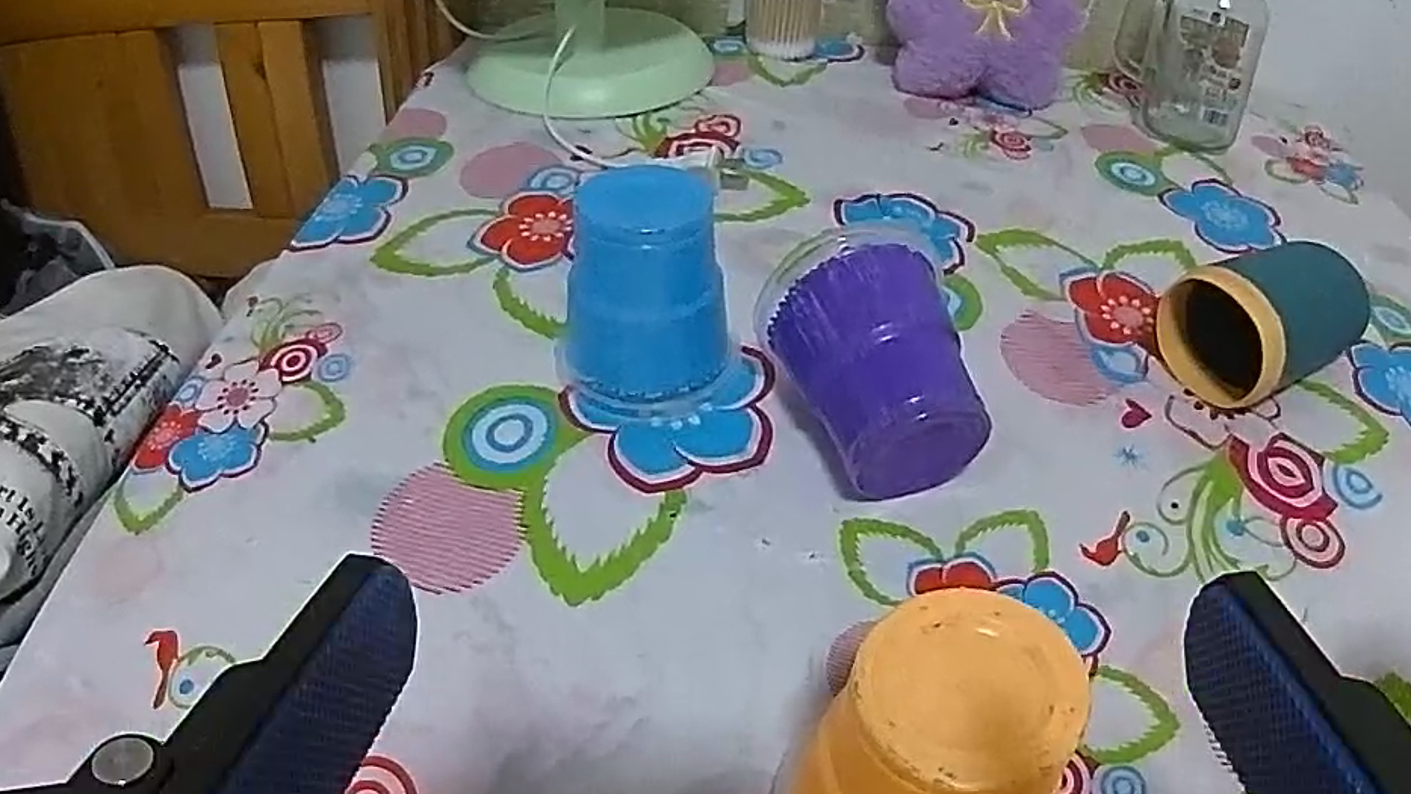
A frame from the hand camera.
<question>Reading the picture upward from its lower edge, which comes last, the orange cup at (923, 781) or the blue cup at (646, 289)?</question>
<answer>The blue cup</answer>
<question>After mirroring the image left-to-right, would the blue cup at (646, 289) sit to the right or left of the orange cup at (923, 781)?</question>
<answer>Right</answer>
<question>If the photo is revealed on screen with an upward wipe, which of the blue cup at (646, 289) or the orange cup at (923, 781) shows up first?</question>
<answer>The orange cup</answer>
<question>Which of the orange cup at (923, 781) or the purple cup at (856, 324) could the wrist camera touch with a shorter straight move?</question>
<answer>The orange cup</answer>
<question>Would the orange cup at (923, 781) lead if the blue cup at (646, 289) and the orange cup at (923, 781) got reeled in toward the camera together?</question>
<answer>Yes</answer>
